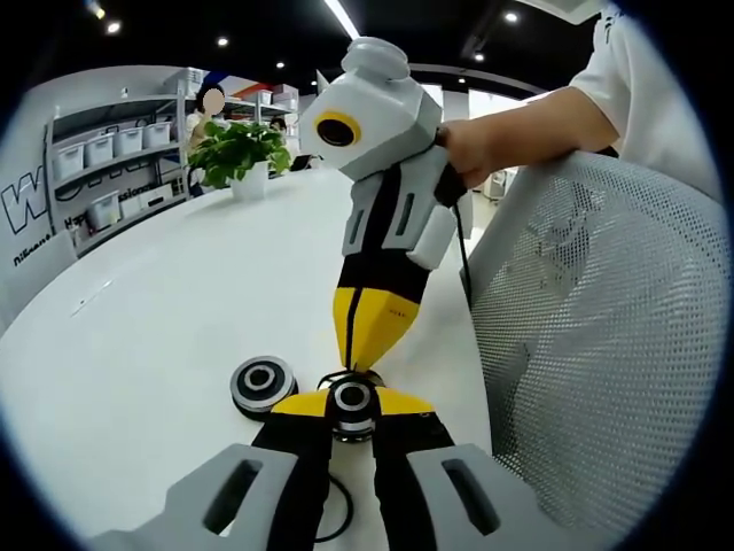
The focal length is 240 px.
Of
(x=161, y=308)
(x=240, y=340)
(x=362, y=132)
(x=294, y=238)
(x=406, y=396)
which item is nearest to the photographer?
(x=406, y=396)

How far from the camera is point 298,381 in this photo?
0.497 ft

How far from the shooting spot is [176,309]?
0.216m

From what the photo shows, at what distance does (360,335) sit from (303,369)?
6.6 centimetres

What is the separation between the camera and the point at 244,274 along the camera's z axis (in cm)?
28.2

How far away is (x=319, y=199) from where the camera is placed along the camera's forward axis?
2.160 feet

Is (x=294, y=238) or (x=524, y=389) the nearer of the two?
(x=524, y=389)

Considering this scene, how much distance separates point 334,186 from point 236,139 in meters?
0.399

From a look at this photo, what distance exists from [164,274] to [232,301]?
0.603ft

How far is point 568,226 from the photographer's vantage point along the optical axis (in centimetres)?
15.2

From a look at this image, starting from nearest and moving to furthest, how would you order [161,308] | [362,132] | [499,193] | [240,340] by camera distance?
[362,132] → [240,340] → [161,308] → [499,193]

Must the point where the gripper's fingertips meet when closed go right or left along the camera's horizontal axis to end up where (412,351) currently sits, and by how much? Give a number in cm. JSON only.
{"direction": "right", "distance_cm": 3.4}

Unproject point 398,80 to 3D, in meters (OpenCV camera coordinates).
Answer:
(0.020, -0.115, 0.104)

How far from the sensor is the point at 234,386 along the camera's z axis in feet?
0.406

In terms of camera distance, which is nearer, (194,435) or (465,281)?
(194,435)

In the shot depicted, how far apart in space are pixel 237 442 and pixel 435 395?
12.8cm

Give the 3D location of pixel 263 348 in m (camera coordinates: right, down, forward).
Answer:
(-0.080, 0.055, 0.177)

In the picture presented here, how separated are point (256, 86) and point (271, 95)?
0.547 metres

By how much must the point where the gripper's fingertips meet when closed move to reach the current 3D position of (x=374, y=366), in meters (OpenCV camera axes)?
(0.005, 0.003, 0.049)

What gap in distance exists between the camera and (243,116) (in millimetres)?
2784

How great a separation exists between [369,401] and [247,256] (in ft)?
0.950

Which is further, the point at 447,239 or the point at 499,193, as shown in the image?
the point at 499,193

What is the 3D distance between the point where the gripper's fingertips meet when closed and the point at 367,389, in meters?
0.013

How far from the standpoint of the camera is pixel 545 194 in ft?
0.608

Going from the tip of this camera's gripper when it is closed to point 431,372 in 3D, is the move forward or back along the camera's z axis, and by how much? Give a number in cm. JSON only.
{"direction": "forward", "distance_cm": 4.2}

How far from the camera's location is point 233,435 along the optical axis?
0.110 m

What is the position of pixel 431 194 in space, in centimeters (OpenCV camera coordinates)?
(3.5, -4.3, 11.5)
